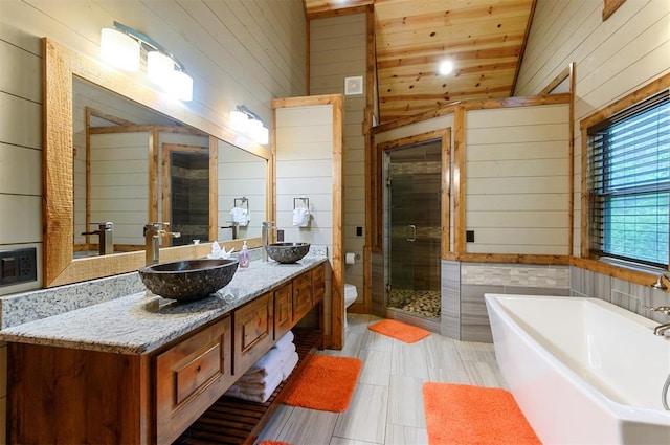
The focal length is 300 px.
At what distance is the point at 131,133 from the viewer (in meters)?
1.44

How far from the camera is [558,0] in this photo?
2898 mm

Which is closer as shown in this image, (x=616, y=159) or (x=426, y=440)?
(x=426, y=440)

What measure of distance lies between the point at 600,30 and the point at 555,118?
687mm

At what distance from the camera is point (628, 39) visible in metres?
1.99

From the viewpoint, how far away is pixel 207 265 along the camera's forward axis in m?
1.58

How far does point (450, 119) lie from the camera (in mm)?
3039

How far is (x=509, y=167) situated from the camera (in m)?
2.86

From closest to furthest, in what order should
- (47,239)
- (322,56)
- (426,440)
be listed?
1. (47,239)
2. (426,440)
3. (322,56)

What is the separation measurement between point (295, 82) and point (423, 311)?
3.10 m

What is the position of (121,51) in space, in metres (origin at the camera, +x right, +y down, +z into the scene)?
(-0.91, -0.73, 1.29)

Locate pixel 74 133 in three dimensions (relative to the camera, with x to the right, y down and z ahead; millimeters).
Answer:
(-1006, -344, 1169)

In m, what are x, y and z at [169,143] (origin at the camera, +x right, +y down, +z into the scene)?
(-0.92, -0.44, 1.68)

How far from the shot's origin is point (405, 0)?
11.7 feet

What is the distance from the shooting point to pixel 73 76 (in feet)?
3.79

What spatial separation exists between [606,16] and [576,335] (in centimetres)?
231

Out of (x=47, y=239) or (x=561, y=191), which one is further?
(x=561, y=191)

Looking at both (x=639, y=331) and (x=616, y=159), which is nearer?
(x=639, y=331)

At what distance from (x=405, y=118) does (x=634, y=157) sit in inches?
79.3

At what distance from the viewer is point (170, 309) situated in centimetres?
114

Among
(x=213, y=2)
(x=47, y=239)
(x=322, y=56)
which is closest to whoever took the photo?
(x=47, y=239)

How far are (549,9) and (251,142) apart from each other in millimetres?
3300

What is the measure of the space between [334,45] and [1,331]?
410 cm
